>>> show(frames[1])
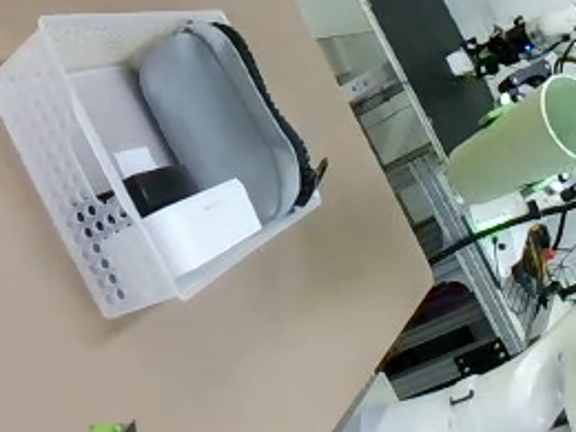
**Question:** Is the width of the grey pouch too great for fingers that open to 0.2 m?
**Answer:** No.

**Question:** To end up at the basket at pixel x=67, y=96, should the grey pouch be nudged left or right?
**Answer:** Left.

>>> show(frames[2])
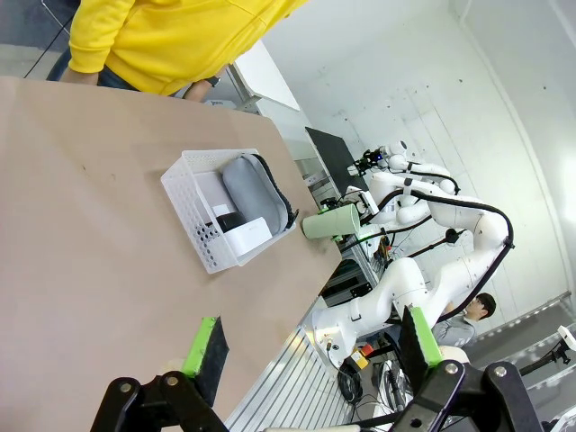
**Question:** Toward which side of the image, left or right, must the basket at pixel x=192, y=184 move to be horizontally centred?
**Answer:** Right.

